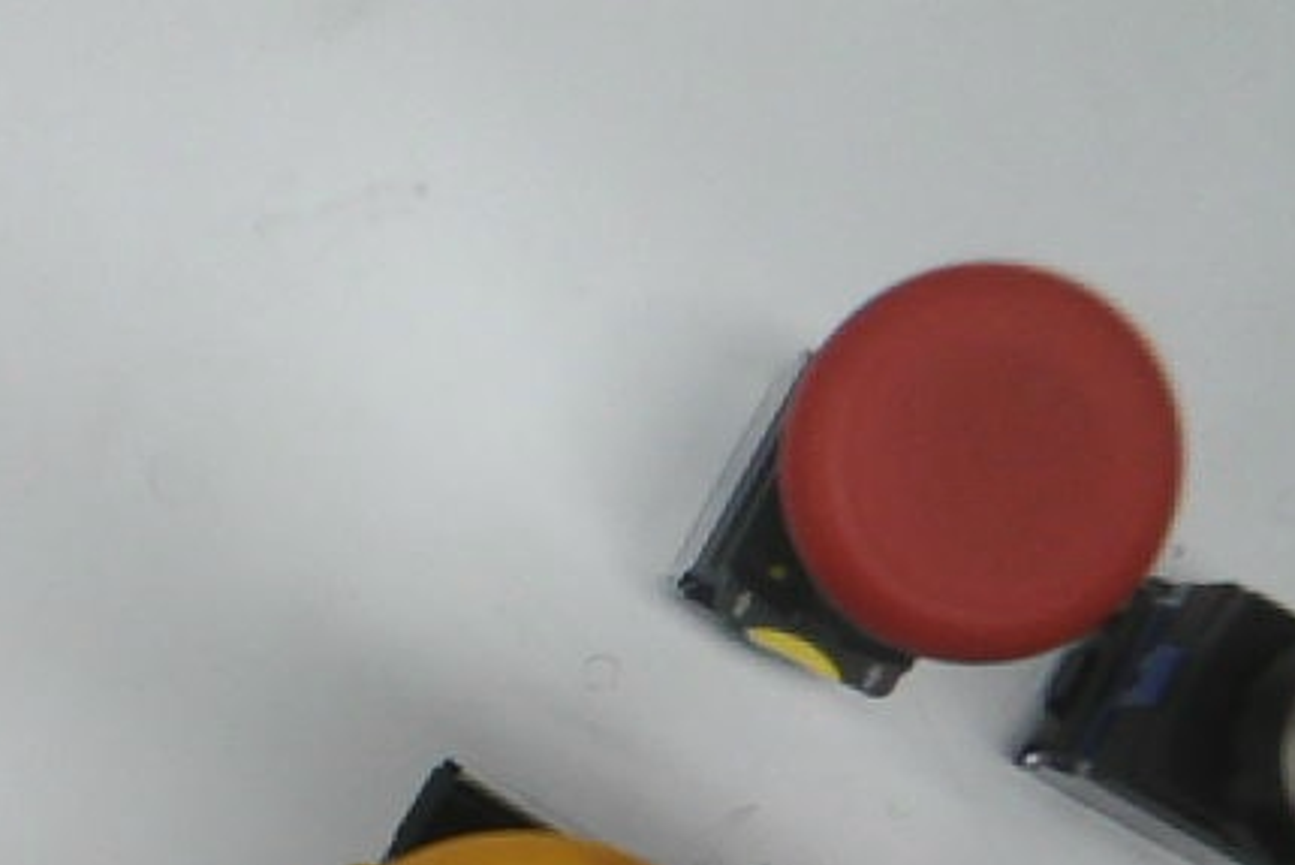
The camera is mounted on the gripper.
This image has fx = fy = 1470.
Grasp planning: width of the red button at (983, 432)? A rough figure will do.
About 38 millimeters.
